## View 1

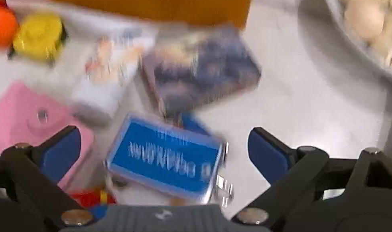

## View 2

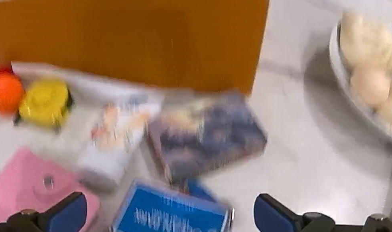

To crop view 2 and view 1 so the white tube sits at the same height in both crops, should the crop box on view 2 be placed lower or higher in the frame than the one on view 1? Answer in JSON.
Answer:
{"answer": "lower"}
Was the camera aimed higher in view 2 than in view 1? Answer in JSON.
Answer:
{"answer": "yes"}
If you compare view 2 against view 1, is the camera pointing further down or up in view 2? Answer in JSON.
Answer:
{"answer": "up"}
